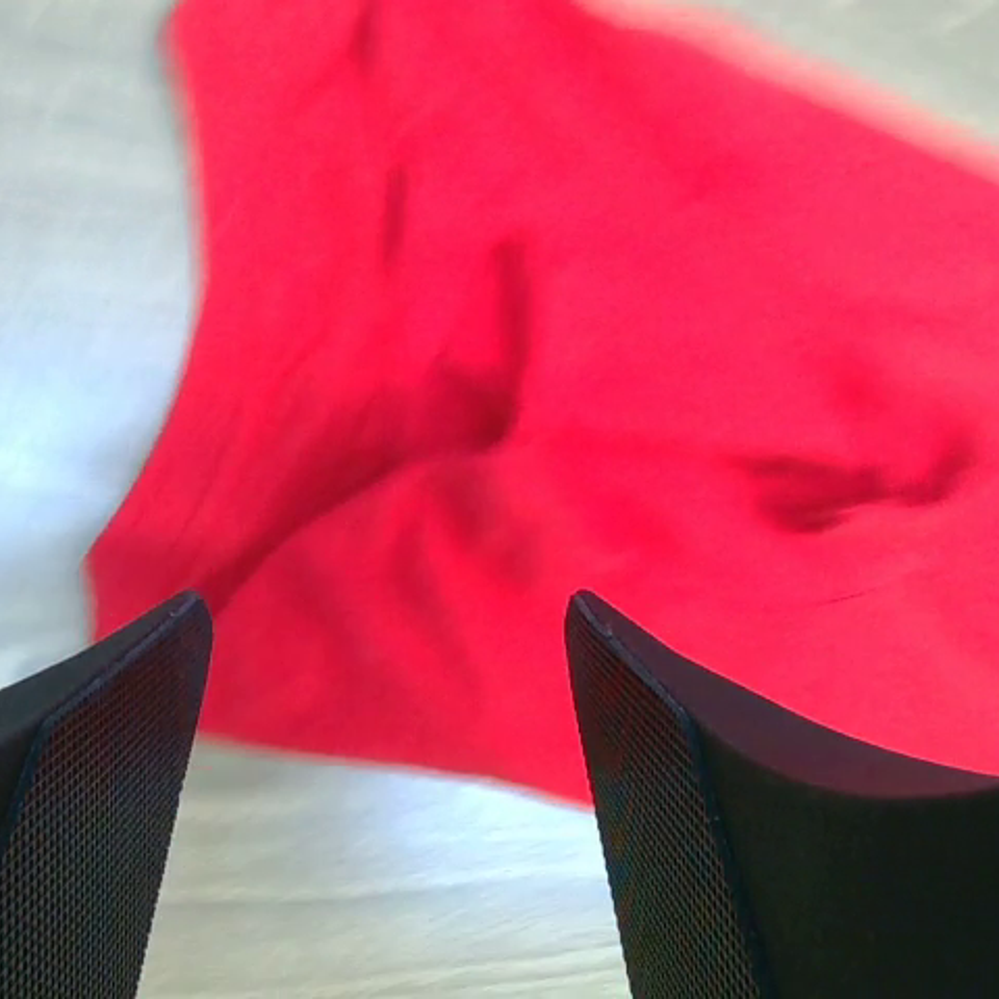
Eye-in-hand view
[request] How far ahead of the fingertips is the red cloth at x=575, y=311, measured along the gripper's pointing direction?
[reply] Roughly 126 mm.
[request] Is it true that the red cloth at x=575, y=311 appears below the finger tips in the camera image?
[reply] No.
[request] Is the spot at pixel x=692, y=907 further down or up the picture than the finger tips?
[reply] The spot at pixel x=692, y=907 is further down in the picture.
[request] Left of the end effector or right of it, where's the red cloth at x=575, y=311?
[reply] My answer: right.
